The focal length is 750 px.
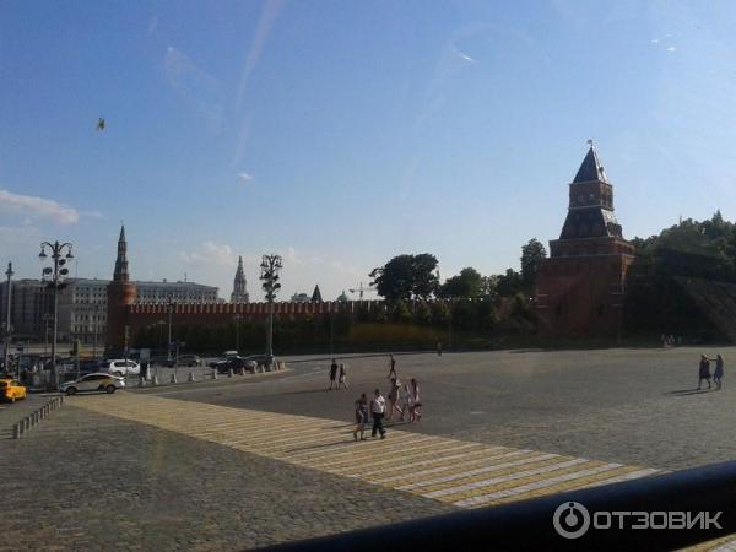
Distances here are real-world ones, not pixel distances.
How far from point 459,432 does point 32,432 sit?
10246 mm

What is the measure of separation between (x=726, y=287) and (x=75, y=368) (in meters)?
35.6

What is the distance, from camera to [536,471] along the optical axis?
1070cm

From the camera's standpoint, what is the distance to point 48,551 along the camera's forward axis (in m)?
7.27

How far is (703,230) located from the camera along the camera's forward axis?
5262 centimetres

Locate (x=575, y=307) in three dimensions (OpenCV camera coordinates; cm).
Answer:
(1579, 238, 5725)

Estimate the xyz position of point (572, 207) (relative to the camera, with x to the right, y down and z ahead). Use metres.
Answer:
(17.49, -5.83, 64.56)

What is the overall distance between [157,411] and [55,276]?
13475mm

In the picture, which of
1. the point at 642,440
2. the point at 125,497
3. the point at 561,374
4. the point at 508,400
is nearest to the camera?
the point at 125,497

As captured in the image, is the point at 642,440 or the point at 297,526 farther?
the point at 642,440

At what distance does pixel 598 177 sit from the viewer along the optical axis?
64562 mm

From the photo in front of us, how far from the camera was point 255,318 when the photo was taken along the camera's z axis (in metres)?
70.8

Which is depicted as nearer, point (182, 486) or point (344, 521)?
point (344, 521)

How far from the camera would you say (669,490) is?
1.42m

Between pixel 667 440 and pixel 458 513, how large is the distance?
13588 mm

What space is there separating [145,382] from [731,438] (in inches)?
1166

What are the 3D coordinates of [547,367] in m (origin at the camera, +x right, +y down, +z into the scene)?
(8.49, 4.32, 35.62)

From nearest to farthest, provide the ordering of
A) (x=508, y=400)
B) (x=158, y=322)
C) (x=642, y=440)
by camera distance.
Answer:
1. (x=642, y=440)
2. (x=508, y=400)
3. (x=158, y=322)

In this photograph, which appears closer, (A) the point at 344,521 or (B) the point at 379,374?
(A) the point at 344,521

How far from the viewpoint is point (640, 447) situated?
505 inches

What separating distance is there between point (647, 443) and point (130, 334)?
237ft

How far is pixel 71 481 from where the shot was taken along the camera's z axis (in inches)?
439

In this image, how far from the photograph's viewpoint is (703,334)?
46000 millimetres
